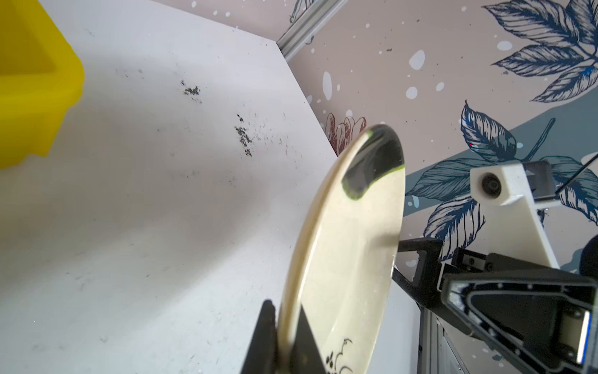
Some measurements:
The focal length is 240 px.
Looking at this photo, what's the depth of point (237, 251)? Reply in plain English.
Point (237, 251) sits about 27.2 cm away.
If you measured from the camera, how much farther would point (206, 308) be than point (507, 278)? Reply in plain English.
Roughly 5.5 cm.
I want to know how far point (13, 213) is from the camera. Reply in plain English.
That's 14.4 cm.
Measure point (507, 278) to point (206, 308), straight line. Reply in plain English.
That's roughly 22.8 cm.
